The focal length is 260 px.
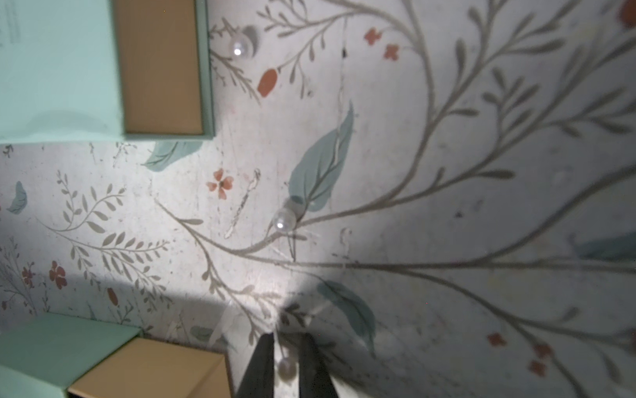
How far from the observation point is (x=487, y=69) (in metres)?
0.069

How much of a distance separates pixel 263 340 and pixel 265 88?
3.07 inches

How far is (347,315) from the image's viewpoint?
3.53 inches

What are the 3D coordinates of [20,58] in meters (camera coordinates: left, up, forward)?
(0.085, 0.038, 0.065)

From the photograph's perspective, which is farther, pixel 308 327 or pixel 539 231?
pixel 308 327

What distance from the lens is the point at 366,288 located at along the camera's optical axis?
0.086 meters

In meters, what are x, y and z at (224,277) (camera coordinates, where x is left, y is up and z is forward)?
(0.038, -0.029, 0.102)

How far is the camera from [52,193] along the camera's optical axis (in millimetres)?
127

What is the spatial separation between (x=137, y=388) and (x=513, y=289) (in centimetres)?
12.7

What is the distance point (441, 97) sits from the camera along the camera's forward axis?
0.236 ft

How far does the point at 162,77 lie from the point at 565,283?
117 millimetres

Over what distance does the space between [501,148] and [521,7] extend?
0.096 feet

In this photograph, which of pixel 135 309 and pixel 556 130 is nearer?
pixel 556 130

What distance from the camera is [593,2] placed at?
0.062 metres

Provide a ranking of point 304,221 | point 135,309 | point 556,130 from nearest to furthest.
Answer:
point 556,130 < point 304,221 < point 135,309

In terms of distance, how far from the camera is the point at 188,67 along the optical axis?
8.1 cm

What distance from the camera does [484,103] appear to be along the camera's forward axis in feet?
0.229

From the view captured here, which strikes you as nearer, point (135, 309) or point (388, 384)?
point (388, 384)

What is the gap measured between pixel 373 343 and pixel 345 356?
0.011 metres

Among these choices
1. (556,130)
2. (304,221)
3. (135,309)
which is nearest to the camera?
(556,130)

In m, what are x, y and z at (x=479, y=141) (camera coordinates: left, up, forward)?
(-0.040, 0.014, 0.071)

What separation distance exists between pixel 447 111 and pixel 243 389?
8.6 centimetres

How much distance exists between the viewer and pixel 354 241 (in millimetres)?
85
